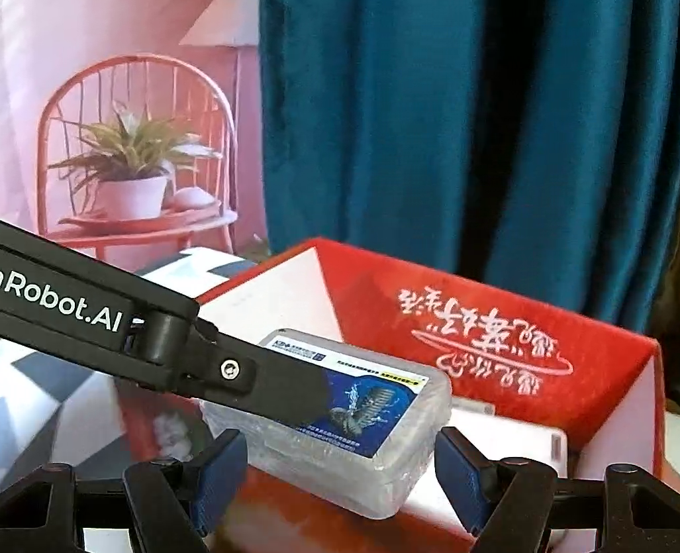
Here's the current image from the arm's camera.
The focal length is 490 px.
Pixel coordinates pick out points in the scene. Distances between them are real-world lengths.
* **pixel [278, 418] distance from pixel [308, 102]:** 45.7 cm
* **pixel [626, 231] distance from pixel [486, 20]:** 25.4 cm
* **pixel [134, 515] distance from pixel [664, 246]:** 55.8 cm
